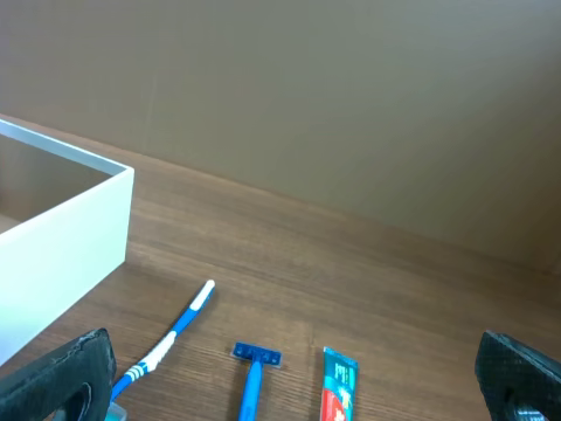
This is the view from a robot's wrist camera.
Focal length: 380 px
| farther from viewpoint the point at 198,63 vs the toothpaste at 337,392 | the point at 198,63 |
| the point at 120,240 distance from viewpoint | 36.4 centimeters |
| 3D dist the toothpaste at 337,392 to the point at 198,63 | 46.6 centimeters |
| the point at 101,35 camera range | 54.6 centimeters |
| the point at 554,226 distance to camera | 61.8 centimeters |
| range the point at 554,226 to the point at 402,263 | 30.9 centimeters |
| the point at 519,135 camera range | 55.5 centimeters |
